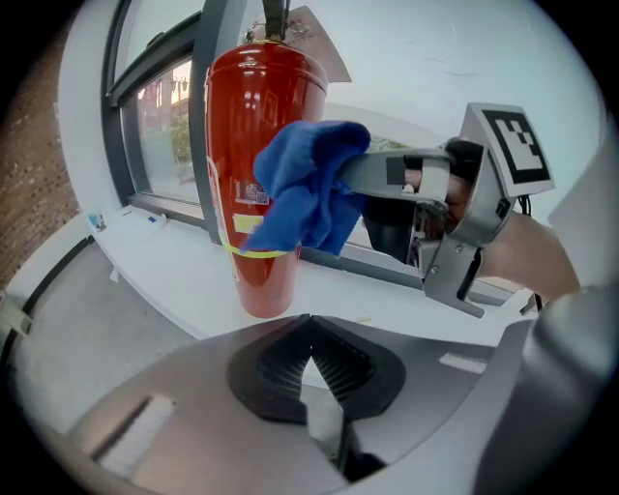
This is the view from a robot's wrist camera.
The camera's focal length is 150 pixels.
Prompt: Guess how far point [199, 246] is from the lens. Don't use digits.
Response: Forty-two centimetres.

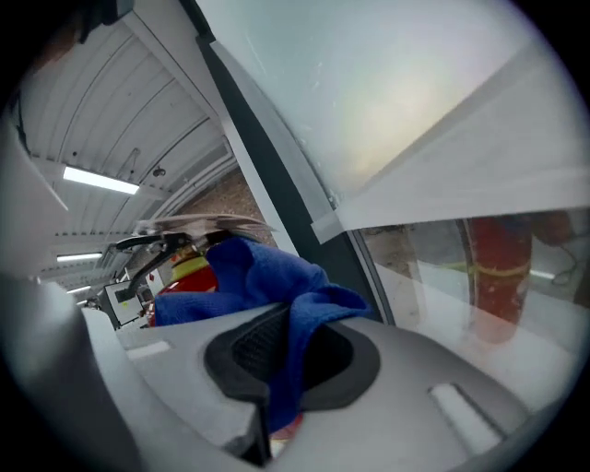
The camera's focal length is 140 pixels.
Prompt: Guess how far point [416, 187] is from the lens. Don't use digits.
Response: Seven centimetres.

